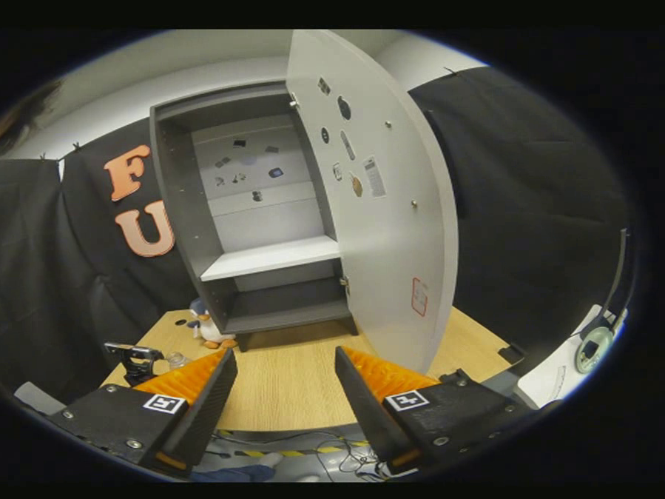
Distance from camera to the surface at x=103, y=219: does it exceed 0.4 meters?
yes

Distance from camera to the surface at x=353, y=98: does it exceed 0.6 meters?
no

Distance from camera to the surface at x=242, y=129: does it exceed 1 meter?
no

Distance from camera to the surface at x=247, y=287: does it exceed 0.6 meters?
yes

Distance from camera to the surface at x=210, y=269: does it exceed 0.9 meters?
no

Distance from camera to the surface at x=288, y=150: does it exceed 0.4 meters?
yes

